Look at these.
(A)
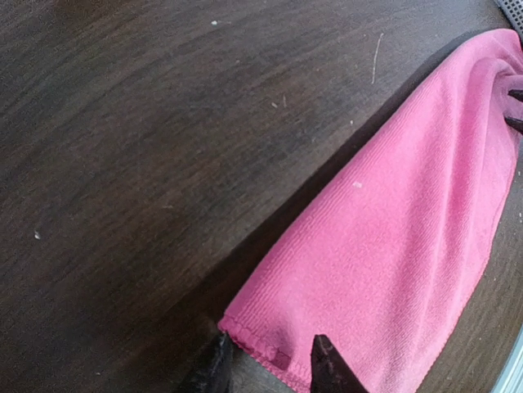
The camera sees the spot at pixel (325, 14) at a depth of 14.6 cm.
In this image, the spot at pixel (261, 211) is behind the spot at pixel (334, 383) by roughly 5.7 cm.
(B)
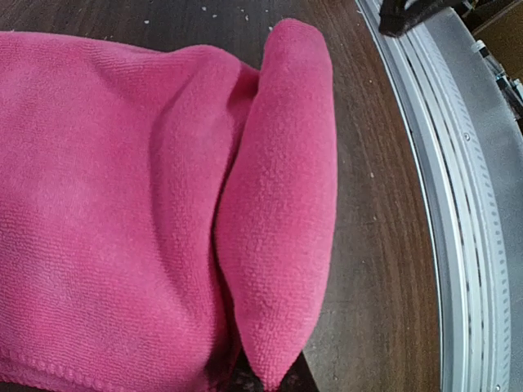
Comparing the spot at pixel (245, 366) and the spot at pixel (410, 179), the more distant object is the spot at pixel (410, 179).
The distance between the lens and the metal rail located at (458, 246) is 19.1 cm.
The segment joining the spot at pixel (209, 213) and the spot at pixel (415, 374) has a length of 16.3 cm.
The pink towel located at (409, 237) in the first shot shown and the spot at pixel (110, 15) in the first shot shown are 19.5 cm apart.
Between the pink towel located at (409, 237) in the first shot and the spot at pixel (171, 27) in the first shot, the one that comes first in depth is the spot at pixel (171, 27) in the first shot.
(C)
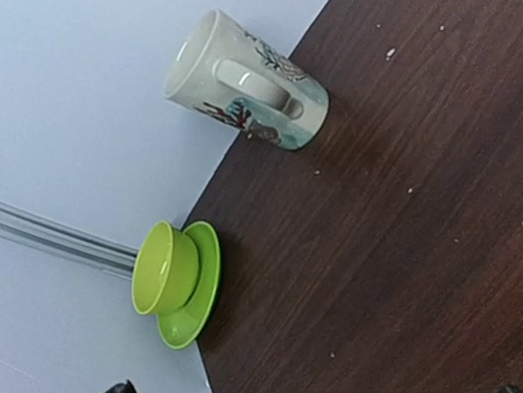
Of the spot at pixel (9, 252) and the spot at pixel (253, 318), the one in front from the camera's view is the spot at pixel (253, 318).
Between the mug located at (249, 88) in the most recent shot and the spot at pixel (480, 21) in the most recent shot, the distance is 18.5 cm.
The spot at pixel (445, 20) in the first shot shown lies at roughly 21.2 cm from the camera.
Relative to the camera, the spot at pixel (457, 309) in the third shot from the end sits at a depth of 14.9 cm.
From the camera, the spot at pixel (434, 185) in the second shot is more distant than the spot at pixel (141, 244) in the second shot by 11.4 cm.
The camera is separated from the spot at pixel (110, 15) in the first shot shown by 10.1 cm.
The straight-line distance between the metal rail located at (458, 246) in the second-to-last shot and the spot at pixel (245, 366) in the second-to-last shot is 20.5 cm.
